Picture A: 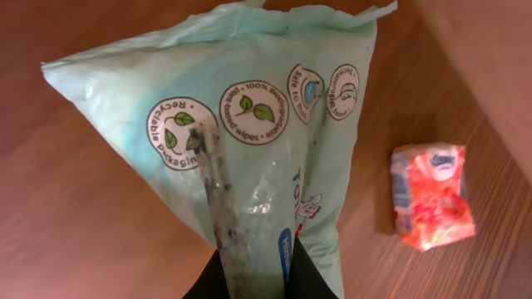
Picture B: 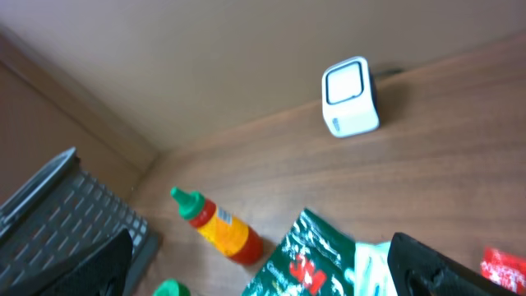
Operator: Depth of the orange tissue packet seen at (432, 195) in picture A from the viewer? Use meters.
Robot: 0.186 metres
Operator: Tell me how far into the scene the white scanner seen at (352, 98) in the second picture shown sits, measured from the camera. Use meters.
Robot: 0.472 metres
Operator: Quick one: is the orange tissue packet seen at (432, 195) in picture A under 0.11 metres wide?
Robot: yes
